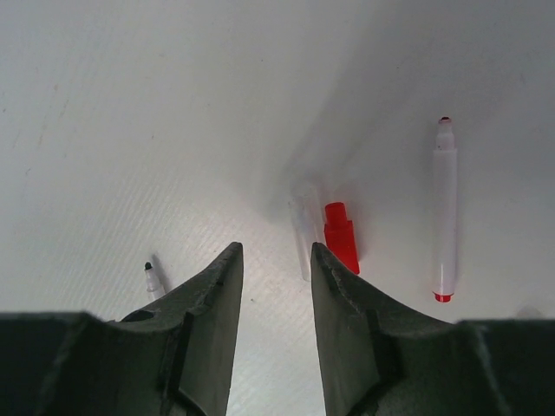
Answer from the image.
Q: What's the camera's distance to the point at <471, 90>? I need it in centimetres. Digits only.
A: 13.3
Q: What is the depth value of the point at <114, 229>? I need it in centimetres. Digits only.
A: 18.3
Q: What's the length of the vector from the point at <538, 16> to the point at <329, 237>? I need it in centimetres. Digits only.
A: 11.4
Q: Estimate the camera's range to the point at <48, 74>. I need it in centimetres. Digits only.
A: 16.1
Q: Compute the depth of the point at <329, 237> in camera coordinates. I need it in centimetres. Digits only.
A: 15.5
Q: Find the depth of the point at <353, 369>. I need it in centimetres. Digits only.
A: 6.5
